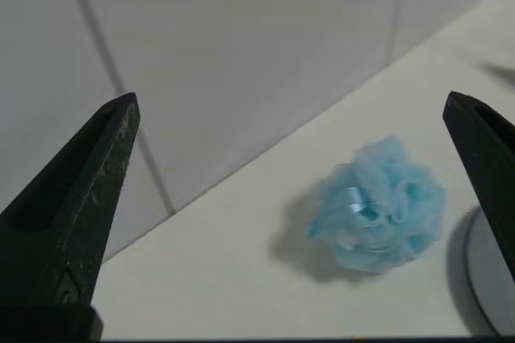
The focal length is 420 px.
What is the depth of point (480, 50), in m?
0.67
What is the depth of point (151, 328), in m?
0.43
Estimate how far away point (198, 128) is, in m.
0.47
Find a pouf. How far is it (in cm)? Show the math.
Position in the image: (377, 206)
Edges: (333, 256), (423, 166)
Apparent size = √((423 - 333)² + (256 - 166)²) = 127 px
Real size ≈ 12.7 cm
Distance from the camera = focal length × real size / apparent size = 420 × 12.7 / 127 = 42.0 cm
